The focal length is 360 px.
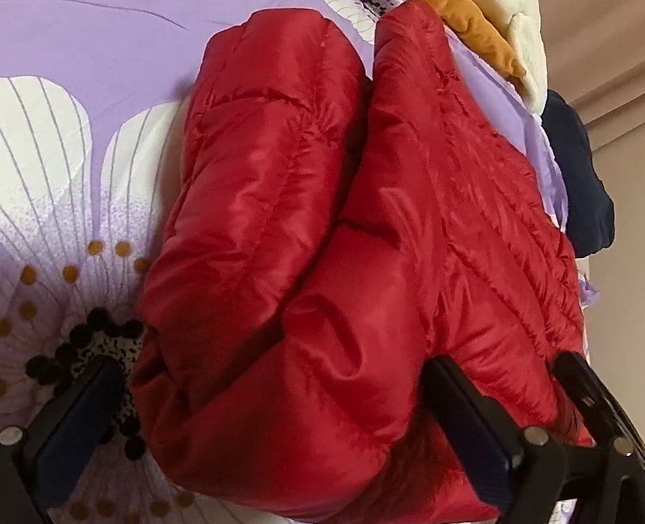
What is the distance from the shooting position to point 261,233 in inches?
3.40

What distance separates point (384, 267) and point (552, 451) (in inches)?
2.39

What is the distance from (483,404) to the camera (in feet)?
0.271

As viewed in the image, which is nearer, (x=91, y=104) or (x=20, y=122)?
(x=20, y=122)

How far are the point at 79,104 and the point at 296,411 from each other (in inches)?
5.39

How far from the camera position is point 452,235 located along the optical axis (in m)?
0.129

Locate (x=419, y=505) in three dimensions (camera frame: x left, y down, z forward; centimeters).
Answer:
(-3.3, 7.6, 9.2)

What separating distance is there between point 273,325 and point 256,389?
1.5cm

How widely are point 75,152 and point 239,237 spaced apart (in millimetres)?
81

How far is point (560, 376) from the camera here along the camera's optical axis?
0.177m

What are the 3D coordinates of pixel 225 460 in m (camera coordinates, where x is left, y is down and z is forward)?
(0.020, 0.043, 0.068)

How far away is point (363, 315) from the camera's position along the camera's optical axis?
78mm

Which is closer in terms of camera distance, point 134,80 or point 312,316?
point 312,316

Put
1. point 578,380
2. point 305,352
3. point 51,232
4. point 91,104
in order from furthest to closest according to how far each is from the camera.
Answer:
point 578,380 > point 91,104 > point 51,232 > point 305,352

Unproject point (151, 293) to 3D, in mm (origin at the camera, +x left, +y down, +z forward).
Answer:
(43, 8, 85)

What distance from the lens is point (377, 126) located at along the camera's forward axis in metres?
0.109

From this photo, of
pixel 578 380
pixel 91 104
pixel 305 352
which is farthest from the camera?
pixel 578 380

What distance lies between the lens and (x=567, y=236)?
0.604m

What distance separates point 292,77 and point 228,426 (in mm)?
97

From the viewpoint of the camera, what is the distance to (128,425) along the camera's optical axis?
9.0 cm

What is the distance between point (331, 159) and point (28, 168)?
0.104 metres

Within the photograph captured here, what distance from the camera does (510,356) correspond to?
13.3 centimetres

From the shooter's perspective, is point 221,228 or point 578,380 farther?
point 578,380
